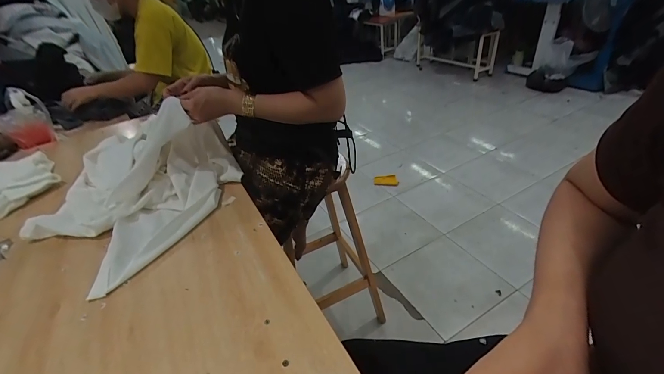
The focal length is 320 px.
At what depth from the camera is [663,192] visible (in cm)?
29.5

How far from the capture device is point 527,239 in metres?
1.474

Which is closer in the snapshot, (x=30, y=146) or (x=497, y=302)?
(x=30, y=146)

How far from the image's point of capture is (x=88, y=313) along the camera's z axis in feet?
1.592

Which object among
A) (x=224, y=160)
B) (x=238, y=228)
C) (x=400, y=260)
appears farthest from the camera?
(x=400, y=260)

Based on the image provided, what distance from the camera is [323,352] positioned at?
0.398 meters

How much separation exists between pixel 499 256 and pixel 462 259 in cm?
15.7

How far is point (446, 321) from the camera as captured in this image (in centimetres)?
124.1

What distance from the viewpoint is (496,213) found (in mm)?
1643

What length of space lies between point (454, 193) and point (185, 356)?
1.663 meters

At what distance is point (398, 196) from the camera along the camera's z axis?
1.859 metres

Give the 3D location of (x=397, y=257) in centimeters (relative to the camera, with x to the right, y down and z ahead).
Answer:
(30.4, 32.8, 148.5)

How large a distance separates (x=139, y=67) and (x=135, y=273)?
1167 mm

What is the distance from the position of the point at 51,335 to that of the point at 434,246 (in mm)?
1389

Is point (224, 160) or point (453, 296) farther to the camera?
point (453, 296)

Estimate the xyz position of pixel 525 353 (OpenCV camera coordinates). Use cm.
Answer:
(11.9, 10.3, 19.7)

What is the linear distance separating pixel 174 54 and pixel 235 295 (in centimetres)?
126.2

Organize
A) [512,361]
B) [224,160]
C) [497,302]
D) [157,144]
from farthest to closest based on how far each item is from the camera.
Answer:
[497,302] → [224,160] → [157,144] → [512,361]

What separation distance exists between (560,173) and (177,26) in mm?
2101

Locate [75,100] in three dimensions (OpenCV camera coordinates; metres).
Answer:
(-0.991, -0.335, 1.236)

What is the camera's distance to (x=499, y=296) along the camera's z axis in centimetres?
129.1

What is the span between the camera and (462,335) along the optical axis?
47.46 inches
